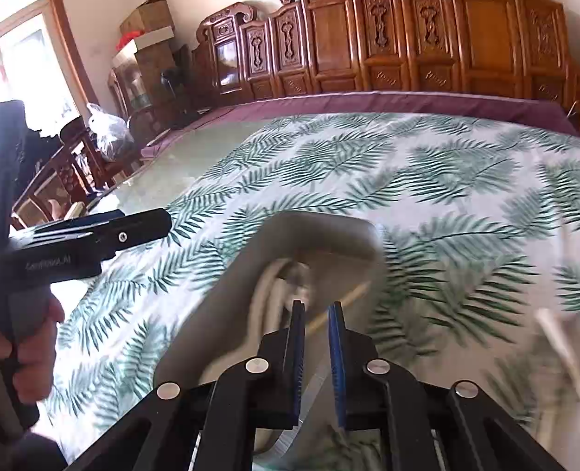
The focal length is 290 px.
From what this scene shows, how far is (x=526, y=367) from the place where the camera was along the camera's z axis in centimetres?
14.3

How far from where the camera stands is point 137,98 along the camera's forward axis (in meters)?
1.575

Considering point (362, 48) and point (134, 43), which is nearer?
point (362, 48)

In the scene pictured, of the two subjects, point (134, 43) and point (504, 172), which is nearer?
point (504, 172)

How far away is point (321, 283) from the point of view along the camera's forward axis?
269mm

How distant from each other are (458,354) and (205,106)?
1974 millimetres

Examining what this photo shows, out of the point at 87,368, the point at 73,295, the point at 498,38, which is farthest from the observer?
the point at 498,38

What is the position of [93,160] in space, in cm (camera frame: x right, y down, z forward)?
(-95.2, -35.8, 110.2)

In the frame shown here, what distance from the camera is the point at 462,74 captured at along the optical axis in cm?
83.8

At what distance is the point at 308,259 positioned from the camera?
0.295 meters

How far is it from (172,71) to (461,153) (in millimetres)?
1748

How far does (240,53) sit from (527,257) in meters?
1.694

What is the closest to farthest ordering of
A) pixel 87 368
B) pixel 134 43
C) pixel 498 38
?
pixel 87 368
pixel 498 38
pixel 134 43

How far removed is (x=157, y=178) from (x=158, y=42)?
1.516 meters

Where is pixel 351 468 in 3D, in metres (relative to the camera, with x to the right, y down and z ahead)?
(0.037, 0.156, 0.141)

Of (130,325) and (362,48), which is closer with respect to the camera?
(130,325)

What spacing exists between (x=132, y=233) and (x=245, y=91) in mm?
1622

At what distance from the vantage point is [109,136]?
1.528 m

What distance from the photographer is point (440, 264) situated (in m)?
0.242

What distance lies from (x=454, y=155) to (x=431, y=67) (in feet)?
2.738

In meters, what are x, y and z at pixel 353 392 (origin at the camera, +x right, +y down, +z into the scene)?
(0.016, 0.041, 0.065)

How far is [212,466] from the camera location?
4.0cm

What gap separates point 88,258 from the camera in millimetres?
119
